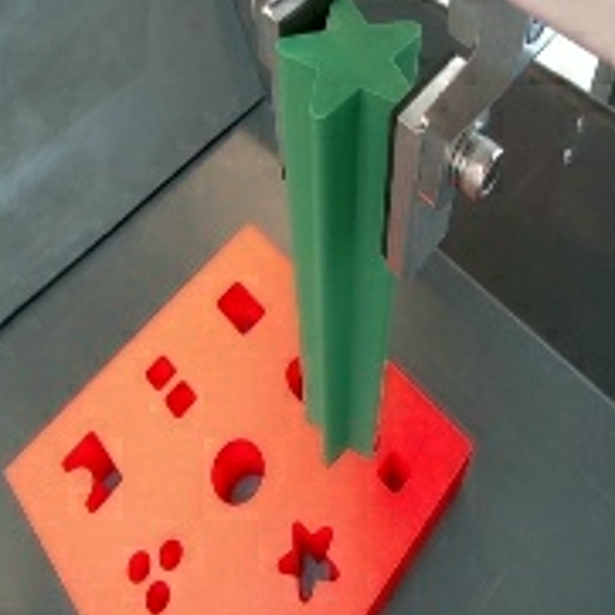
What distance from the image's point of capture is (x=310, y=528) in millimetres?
336

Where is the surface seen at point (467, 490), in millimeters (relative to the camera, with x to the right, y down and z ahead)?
(118, 101, 386)

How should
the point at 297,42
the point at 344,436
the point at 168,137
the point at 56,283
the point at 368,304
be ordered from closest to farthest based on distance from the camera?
the point at 297,42, the point at 368,304, the point at 344,436, the point at 56,283, the point at 168,137

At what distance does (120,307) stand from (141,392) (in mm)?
115

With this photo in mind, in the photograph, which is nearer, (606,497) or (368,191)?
(368,191)

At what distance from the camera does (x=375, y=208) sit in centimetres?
13.5

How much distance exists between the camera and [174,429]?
0.38 m

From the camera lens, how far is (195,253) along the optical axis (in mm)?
507

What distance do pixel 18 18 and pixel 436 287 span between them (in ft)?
1.37

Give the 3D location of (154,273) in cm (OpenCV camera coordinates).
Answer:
(-14.2, -2.4, 50.0)

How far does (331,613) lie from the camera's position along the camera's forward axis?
1.030 feet

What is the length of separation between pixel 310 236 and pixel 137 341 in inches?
11.69

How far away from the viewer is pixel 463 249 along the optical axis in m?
0.46

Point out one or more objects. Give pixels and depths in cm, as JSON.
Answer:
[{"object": "peg", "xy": [341, 242], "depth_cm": 14.4}]

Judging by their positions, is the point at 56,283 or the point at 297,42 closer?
the point at 297,42

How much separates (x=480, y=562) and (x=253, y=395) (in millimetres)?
182

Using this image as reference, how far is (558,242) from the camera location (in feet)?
1.26

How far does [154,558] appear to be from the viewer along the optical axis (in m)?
0.34
